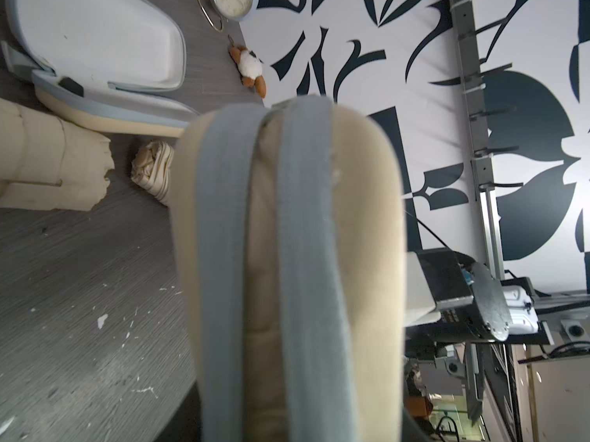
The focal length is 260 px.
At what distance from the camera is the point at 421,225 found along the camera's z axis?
70.7cm

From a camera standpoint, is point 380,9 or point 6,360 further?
point 380,9

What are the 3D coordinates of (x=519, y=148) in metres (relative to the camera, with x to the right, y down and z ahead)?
(0.487, -0.149, 0.583)

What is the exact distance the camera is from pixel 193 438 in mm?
63

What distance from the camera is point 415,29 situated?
560mm

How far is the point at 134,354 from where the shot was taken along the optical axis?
0.798 ft

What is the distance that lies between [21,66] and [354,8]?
24.23 inches

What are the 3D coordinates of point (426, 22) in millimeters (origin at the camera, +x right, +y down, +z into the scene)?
(278, -396, 551)

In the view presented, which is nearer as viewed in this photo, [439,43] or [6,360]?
[6,360]

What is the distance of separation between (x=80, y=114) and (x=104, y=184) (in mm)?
50

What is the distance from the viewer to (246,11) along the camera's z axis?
46.2 centimetres

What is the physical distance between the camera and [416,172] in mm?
665

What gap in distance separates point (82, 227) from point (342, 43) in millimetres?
627

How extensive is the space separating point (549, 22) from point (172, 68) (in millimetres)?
684

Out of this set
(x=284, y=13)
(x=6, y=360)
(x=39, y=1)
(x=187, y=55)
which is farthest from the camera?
(x=284, y=13)

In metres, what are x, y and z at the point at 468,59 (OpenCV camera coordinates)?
(0.354, -0.312, 0.538)

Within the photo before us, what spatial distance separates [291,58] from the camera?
0.646 m

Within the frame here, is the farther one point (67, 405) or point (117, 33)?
point (117, 33)

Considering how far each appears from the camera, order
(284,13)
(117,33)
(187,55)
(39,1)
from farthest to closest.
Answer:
(284,13), (187,55), (117,33), (39,1)

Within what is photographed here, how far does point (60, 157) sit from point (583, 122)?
83.5 cm

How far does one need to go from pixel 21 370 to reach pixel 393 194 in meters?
0.251

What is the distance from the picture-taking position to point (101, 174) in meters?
0.195

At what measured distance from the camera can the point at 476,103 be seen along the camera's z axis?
563 mm
